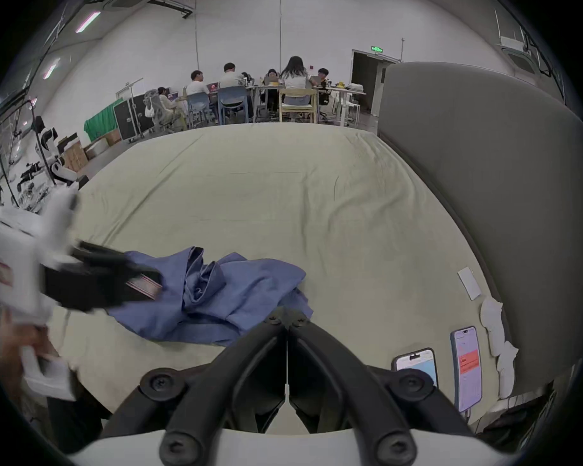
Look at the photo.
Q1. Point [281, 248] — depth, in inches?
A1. Close to 13.7 in.

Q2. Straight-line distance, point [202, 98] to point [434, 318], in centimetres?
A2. I get 389.1 cm.

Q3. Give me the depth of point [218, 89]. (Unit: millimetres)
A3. It's 2078 mm away.

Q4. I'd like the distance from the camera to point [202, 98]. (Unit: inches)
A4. Looks like 96.2 in.

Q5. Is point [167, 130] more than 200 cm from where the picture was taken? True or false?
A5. True.

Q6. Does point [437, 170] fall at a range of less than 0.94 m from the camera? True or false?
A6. True.

